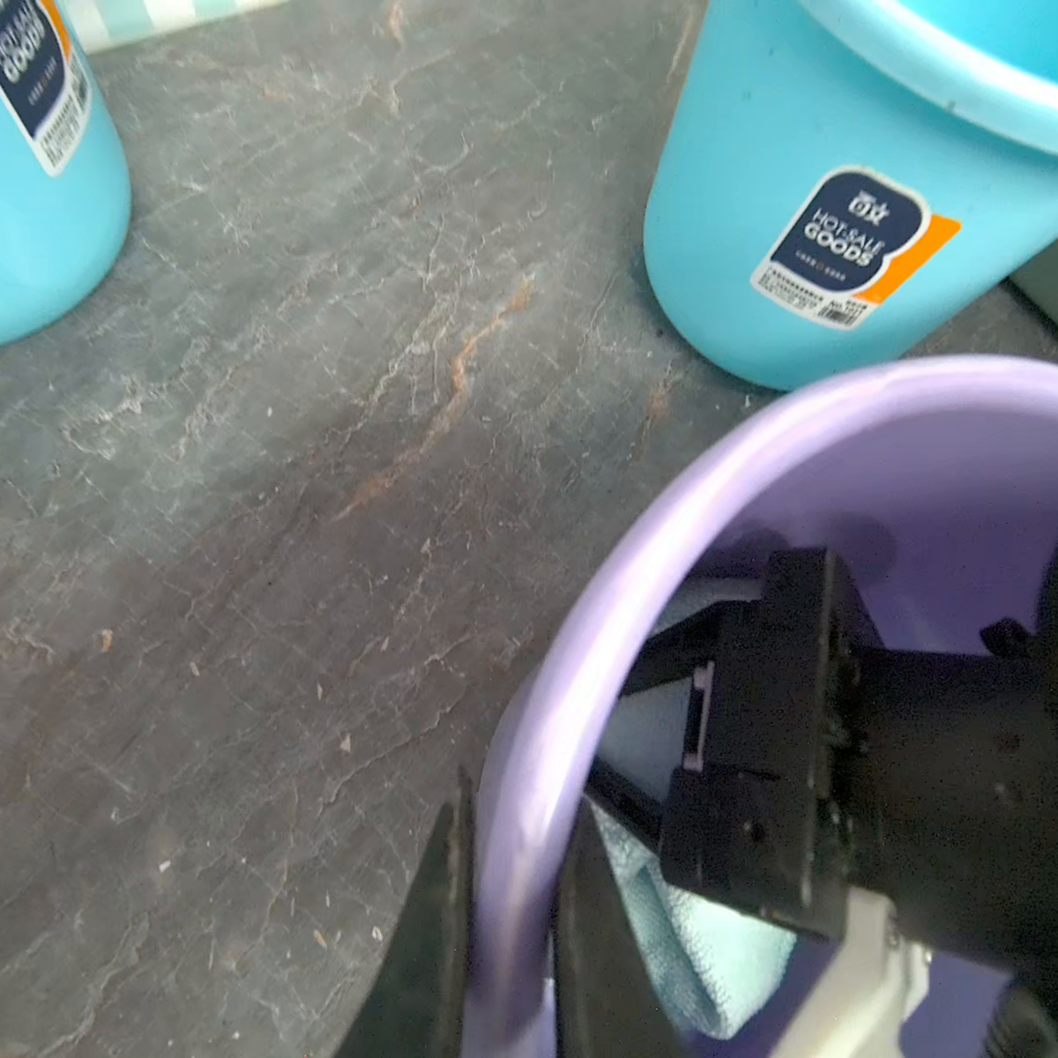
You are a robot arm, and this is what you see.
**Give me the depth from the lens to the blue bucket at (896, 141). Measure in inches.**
7.9 in

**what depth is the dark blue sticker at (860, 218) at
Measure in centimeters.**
22.8 cm

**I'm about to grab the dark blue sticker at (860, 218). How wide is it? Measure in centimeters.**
3.7 cm

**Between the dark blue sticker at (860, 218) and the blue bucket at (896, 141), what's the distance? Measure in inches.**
1.2 in

